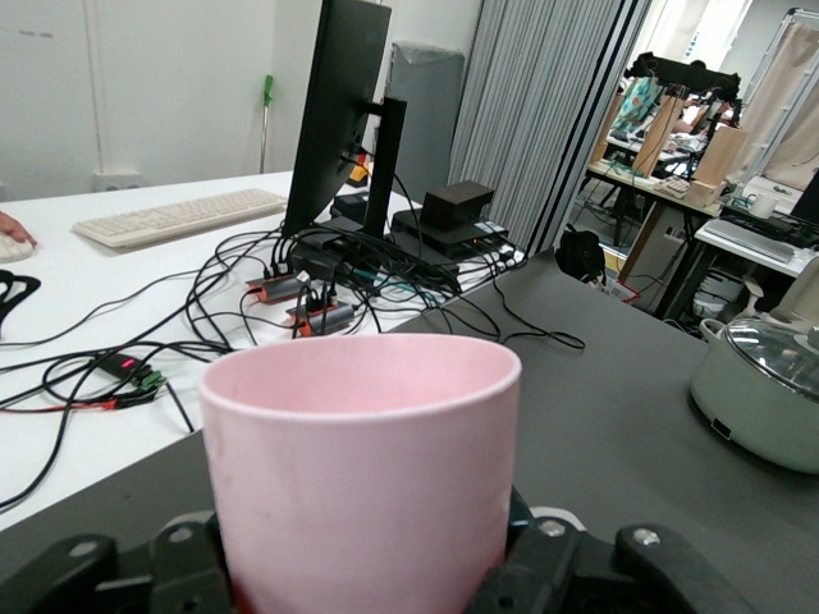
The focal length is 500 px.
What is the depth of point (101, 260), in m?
0.834
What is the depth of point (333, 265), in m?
0.929
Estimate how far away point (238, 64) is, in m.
2.276
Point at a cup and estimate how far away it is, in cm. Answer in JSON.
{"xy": [365, 485], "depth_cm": 8.5}
